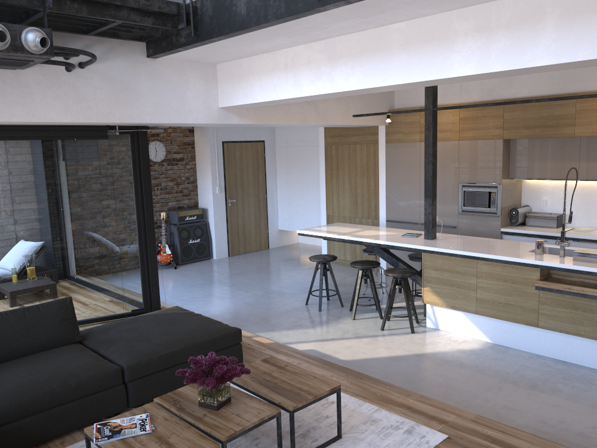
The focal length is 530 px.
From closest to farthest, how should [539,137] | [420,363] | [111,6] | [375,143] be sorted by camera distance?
[111,6]
[420,363]
[539,137]
[375,143]

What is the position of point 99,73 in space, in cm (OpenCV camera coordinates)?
(-179, -135, 478)

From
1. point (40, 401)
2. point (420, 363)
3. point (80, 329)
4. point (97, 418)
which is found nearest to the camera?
point (40, 401)

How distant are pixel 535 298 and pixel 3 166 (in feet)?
16.9

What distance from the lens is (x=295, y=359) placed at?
4457 millimetres

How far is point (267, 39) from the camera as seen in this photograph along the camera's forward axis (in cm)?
444

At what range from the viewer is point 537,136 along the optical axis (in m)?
6.29

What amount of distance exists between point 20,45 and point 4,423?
97.4 inches

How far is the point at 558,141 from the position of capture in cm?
631

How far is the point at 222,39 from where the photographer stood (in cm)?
436

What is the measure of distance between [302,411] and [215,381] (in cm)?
95

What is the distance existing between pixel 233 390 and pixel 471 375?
234 centimetres

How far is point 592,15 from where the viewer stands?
3.05 meters

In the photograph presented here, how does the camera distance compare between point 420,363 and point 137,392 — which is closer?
point 137,392

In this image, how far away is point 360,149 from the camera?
8222 mm

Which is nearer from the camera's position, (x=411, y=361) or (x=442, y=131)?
(x=411, y=361)

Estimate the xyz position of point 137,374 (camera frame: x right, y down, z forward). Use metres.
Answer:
(-1.11, 1.04, 3.64)

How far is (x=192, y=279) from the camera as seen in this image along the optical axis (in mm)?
8238

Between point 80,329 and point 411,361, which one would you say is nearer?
point 411,361

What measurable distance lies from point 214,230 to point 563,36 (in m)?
7.24

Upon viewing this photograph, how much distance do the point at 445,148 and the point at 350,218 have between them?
2.03 meters

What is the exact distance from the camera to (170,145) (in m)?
9.36

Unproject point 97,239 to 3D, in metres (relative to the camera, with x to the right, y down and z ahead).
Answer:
(-2.12, 0.16, 5.61)
